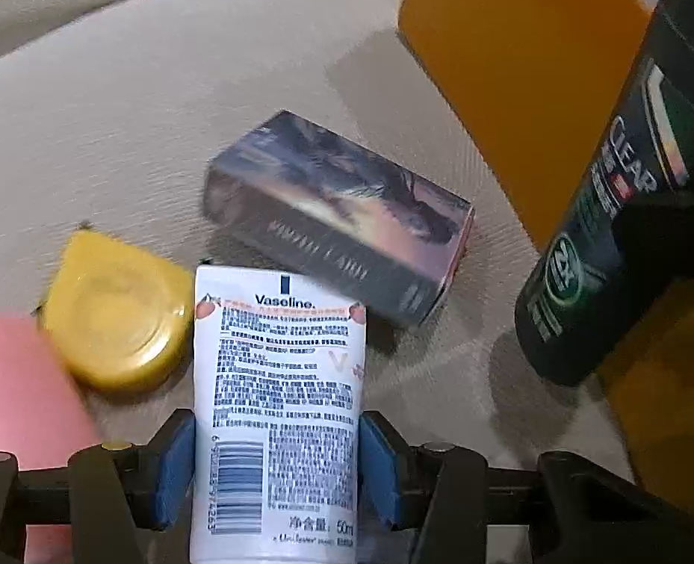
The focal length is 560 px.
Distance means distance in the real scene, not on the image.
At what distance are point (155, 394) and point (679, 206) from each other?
15.8 centimetres

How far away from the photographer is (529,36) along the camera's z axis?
18.2 cm

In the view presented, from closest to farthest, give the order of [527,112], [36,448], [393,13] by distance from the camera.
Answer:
[36,448]
[527,112]
[393,13]

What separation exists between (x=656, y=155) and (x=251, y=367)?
112 mm

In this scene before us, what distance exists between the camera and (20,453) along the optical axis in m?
0.11

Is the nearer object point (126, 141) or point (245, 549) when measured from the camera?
point (245, 549)

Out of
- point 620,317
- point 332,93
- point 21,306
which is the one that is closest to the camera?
point 620,317

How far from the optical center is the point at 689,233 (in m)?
0.10

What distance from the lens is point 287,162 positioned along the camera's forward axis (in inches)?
6.58

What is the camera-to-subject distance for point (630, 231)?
0.372ft

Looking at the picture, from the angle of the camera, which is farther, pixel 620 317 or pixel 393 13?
pixel 393 13

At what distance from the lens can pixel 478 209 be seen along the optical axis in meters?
0.23

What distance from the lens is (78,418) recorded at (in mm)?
135

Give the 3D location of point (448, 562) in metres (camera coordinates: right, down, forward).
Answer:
(0.014, 0.037, 0.066)

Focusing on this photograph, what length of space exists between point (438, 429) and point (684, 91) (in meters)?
0.13

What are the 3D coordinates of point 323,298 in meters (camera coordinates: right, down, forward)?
(-0.007, 0.005, 0.159)

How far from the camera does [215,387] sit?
140 millimetres

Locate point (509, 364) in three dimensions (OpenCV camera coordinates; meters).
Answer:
(0.061, 0.030, 0.202)

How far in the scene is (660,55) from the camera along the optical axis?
96 mm

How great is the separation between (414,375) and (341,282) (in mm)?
52

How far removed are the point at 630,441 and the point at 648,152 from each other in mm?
137

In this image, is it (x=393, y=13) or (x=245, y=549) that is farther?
(x=393, y=13)

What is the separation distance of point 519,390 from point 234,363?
4.35 inches
